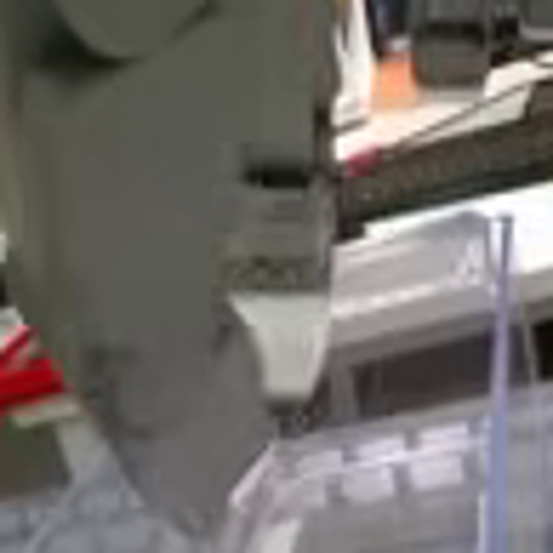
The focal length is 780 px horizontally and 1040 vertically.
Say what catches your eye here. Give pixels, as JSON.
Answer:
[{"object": "clear container", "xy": [493, 538]}]

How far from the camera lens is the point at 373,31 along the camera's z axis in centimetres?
93.7

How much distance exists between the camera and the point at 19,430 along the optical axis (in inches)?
29.61

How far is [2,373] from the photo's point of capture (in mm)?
713

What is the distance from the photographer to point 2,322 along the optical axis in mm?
915

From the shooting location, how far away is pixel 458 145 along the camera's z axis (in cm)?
82.0

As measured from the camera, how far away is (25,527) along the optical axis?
0.34 m
